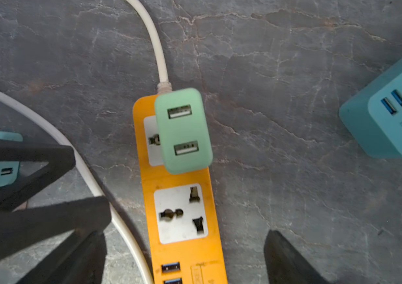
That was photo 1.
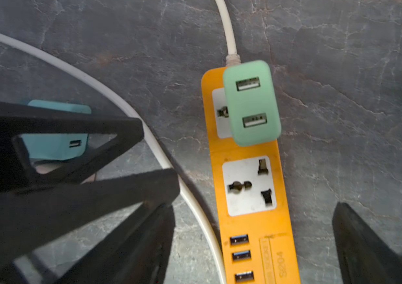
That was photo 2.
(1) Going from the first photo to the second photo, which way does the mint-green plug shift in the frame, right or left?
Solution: right
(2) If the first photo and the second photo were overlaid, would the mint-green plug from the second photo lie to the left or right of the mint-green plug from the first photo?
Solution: right
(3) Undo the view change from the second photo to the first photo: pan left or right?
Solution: left
